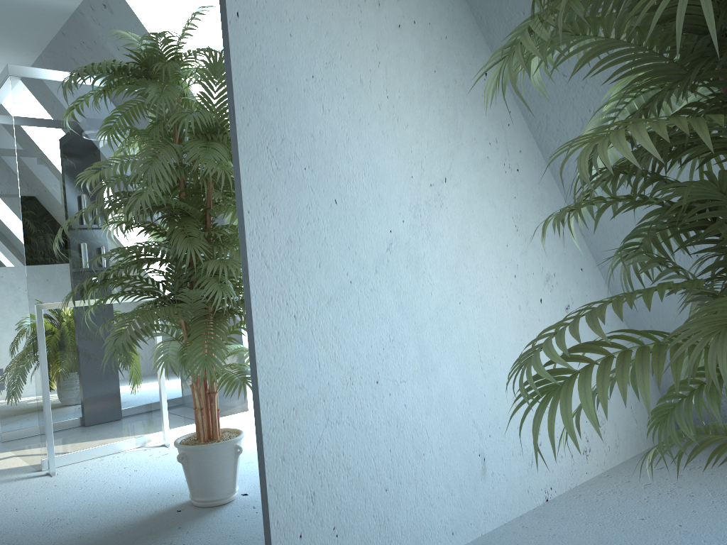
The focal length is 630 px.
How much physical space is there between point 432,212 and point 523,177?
517 mm

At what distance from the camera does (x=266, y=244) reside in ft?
5.16

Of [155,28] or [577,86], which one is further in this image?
[577,86]

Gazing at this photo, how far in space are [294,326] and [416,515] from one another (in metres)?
0.71

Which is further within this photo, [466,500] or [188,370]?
[466,500]

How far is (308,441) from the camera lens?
162 cm

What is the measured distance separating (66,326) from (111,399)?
0.18 metres

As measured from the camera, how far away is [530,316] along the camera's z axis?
89.4 inches

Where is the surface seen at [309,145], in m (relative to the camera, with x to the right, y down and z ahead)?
(-0.14, -0.34, 1.68)

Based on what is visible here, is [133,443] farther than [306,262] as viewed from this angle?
No

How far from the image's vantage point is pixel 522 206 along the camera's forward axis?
228 cm

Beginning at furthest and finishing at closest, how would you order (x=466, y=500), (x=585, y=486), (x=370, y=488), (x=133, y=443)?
(x=585, y=486) → (x=466, y=500) → (x=370, y=488) → (x=133, y=443)

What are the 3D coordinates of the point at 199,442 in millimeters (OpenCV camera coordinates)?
(-376, 391, 1447)

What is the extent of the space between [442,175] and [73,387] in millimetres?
1240

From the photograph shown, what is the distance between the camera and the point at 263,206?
5.16 feet

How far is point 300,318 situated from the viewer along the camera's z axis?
1627mm

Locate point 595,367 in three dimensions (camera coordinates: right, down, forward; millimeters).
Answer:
(933, 384, 2534)

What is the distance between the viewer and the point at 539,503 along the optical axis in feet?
7.36

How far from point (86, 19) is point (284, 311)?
0.79 meters

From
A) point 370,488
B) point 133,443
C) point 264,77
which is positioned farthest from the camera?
point 370,488

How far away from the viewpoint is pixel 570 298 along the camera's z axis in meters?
2.45

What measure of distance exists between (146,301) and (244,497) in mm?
530

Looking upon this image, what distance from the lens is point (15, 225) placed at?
1.23 m
